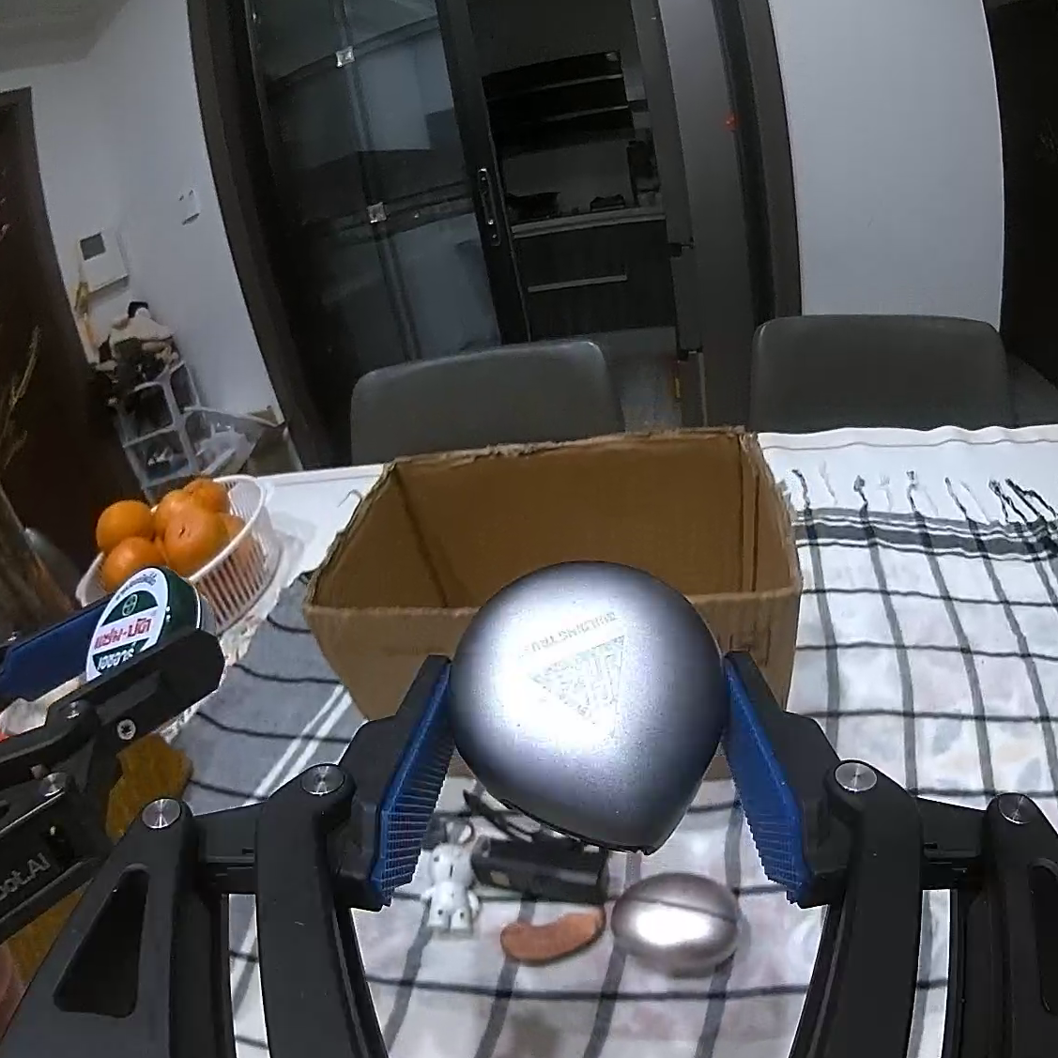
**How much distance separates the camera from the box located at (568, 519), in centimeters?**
38.0 centimeters

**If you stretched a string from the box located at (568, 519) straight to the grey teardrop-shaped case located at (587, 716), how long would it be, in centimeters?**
28.6 centimeters

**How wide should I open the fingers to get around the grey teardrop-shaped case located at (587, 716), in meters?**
0.052 meters

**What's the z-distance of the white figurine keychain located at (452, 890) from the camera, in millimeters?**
250 millimeters

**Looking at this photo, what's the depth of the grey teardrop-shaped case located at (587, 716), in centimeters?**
9.6 centimeters

